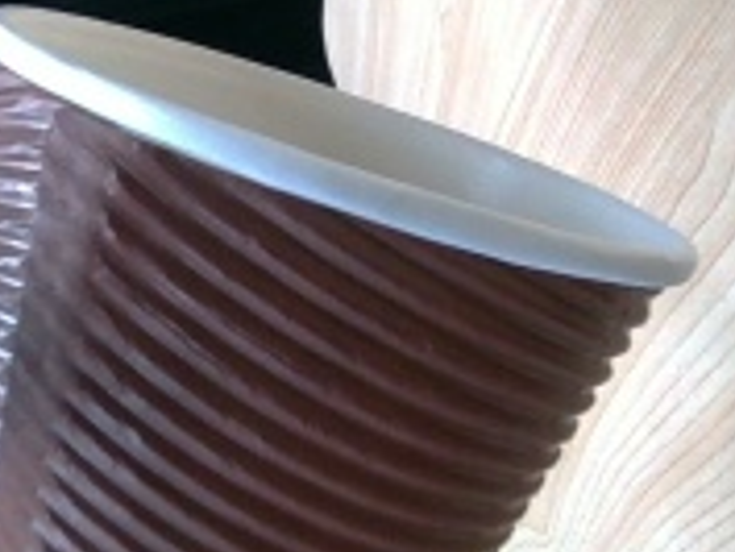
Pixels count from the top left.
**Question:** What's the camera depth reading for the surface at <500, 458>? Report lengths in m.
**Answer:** About 0.097 meters.

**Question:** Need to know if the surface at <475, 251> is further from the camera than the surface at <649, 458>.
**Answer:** No.

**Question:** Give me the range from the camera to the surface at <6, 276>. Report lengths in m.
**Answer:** About 0.088 meters.

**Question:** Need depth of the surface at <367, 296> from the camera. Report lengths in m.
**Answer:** About 0.080 meters.

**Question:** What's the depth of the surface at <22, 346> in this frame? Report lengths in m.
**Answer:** About 0.087 meters.

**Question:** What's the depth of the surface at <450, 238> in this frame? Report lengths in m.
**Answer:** About 0.081 meters.

